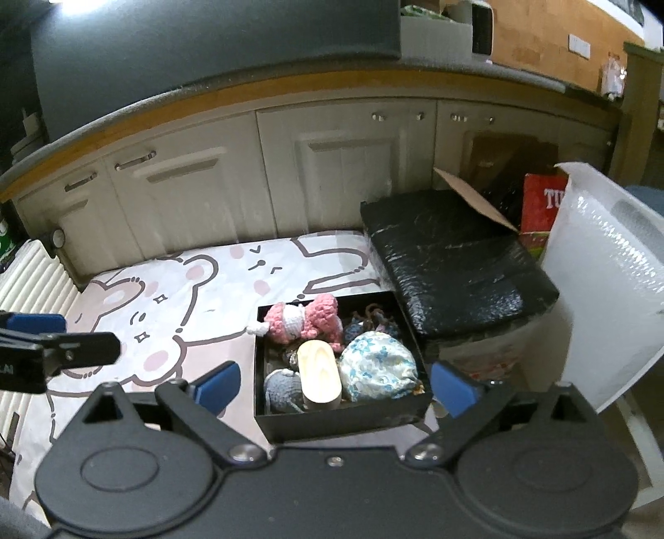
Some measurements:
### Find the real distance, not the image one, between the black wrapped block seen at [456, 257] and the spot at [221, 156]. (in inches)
18.5

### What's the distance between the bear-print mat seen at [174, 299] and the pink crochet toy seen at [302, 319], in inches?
12.6

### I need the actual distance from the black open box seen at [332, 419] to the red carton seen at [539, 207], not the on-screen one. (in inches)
19.6

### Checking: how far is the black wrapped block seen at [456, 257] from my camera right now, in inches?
18.0

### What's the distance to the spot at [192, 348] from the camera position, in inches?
17.9

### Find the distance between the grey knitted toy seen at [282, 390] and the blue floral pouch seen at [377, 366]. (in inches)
4.5

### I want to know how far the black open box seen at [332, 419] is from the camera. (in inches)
12.4

